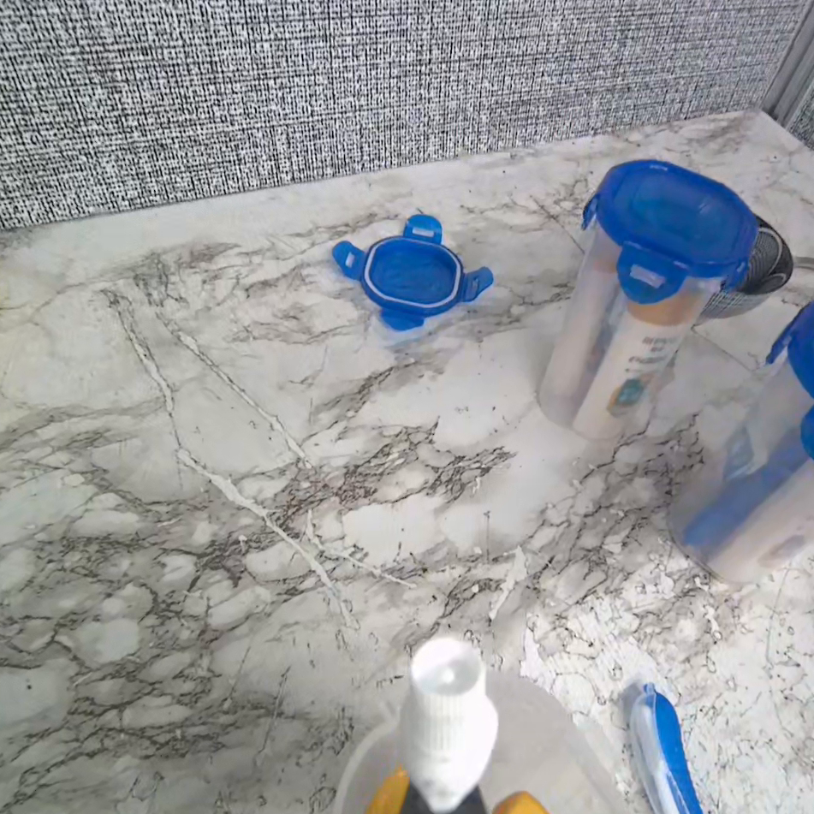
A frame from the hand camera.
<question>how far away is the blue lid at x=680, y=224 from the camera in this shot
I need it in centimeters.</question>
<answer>Approximately 29.1 centimeters</answer>
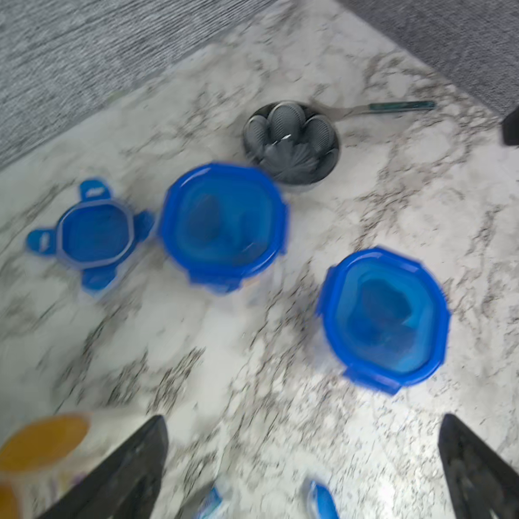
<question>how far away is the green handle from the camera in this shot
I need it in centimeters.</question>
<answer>Approximately 44.3 centimeters</answer>
